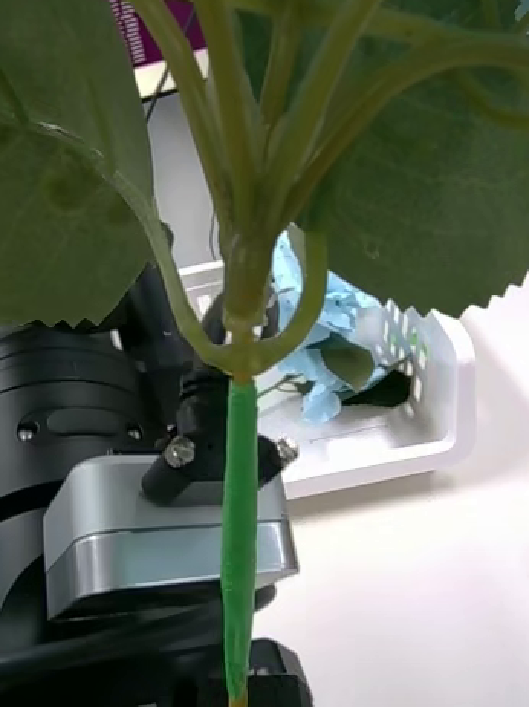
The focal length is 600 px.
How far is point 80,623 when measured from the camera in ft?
0.448

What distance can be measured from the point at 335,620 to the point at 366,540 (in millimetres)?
75

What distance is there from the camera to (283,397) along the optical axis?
63.3 cm

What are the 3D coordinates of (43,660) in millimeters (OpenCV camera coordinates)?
(-48, 67, 124)

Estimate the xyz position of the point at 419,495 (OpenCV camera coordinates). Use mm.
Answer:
(132, 121, 514)

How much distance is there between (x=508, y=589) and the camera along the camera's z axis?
1.424 ft

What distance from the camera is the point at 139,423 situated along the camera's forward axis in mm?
207

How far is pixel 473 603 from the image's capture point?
0.429 m

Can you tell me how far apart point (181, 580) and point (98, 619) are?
50 mm

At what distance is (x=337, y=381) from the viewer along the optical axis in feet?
1.769

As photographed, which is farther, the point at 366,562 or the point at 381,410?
the point at 381,410

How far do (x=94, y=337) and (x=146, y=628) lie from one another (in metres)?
0.123

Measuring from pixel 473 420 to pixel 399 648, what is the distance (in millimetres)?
190

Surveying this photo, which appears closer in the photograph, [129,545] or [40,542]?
[129,545]

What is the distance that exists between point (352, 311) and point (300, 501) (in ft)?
0.575

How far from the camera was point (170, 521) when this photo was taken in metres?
0.101

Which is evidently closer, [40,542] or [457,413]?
[40,542]

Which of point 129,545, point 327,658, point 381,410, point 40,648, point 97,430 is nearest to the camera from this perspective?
point 129,545

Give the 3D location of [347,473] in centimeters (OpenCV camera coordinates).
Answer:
(6.8, 10.0, 49.6)

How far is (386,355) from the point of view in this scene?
64.1 centimetres

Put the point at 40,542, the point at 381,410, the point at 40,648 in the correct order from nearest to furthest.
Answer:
the point at 40,648
the point at 40,542
the point at 381,410

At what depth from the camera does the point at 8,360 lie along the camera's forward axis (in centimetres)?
20.5

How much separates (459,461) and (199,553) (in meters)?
0.447
